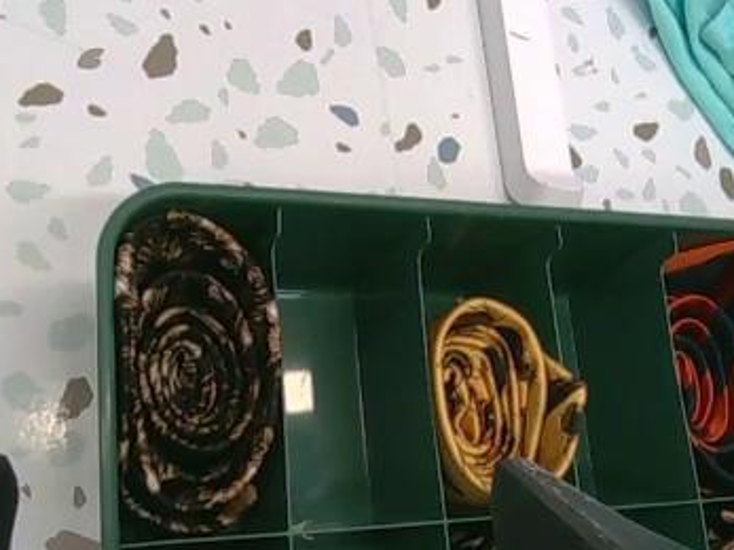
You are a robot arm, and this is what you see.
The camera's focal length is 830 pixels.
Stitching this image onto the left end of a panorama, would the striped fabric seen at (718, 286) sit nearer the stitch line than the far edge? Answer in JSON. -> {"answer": "yes"}
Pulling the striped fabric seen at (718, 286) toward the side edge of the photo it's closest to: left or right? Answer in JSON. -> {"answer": "right"}
